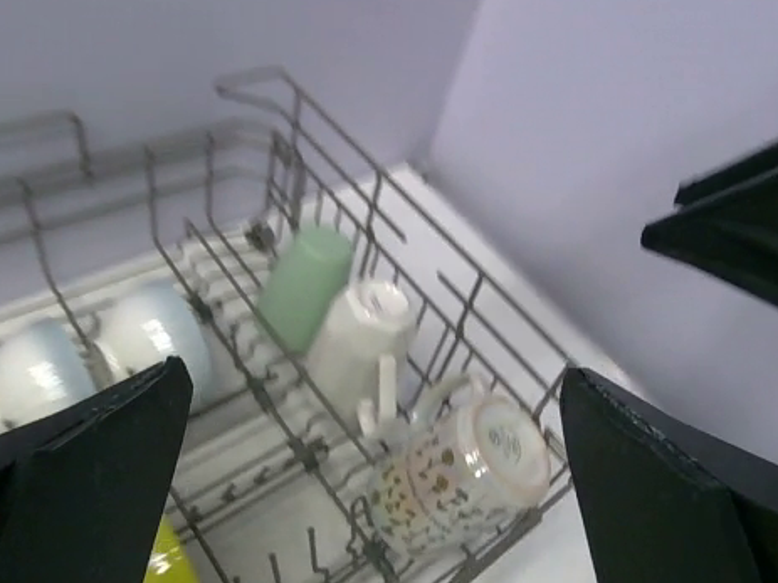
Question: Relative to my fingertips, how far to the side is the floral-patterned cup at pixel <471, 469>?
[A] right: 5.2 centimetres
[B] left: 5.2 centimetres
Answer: [A] right: 5.2 centimetres

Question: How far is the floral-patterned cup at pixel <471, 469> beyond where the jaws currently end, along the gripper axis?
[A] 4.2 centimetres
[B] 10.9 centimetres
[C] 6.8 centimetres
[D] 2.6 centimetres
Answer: [B] 10.9 centimetres

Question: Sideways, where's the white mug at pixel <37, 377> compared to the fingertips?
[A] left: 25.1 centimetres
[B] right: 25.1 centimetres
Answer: [A] left: 25.1 centimetres

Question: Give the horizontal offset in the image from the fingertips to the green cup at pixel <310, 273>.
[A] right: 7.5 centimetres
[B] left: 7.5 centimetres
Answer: [B] left: 7.5 centimetres

